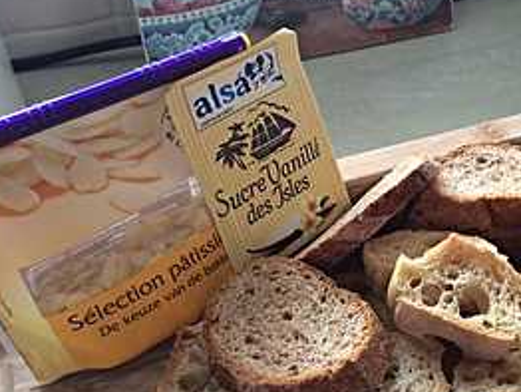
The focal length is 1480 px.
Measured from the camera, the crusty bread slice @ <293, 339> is 613 mm away.
